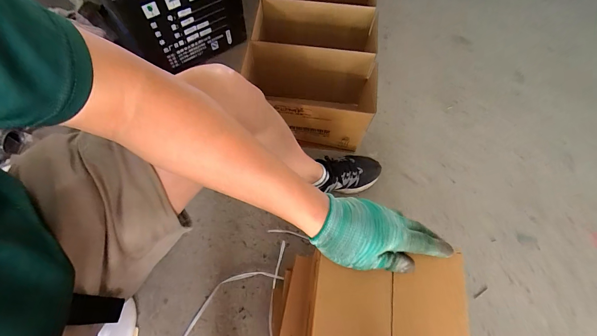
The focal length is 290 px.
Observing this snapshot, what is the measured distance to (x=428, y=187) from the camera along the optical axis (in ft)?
2.805

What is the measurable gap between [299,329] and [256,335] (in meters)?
0.202

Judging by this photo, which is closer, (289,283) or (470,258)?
(289,283)

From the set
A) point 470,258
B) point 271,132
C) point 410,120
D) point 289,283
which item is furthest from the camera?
point 410,120

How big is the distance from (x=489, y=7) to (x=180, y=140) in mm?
1398

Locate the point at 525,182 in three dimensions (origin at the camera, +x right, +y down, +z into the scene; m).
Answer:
(0.680, 0.045, 0.856)

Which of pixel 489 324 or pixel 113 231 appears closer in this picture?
pixel 113 231

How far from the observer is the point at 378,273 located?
367 mm

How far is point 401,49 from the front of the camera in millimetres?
1101

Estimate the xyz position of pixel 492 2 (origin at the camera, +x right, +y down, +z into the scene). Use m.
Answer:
(0.780, -0.667, 1.149)

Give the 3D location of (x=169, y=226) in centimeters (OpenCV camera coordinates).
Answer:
(-19.2, 8.7, 42.7)

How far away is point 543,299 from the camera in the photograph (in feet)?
2.376

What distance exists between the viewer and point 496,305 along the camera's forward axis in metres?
0.711

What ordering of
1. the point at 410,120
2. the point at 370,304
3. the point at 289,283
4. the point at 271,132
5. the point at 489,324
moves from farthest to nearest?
the point at 410,120 → the point at 489,324 → the point at 289,283 → the point at 271,132 → the point at 370,304

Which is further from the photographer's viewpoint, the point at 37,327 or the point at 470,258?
the point at 470,258

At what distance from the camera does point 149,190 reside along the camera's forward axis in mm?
380

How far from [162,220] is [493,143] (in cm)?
97.5

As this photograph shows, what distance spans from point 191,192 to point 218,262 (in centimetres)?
37.1

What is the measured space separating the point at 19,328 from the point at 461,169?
3.237 feet

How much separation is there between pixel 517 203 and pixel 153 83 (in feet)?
3.193

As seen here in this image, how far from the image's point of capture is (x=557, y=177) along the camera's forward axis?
0.846 metres

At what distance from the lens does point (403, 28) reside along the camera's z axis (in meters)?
1.115

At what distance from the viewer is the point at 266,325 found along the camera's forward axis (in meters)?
0.673
